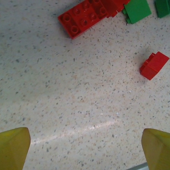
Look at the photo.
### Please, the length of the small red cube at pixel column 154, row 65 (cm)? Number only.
4.2

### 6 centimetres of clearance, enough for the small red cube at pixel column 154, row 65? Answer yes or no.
yes

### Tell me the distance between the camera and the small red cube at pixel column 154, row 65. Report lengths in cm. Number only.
19.8

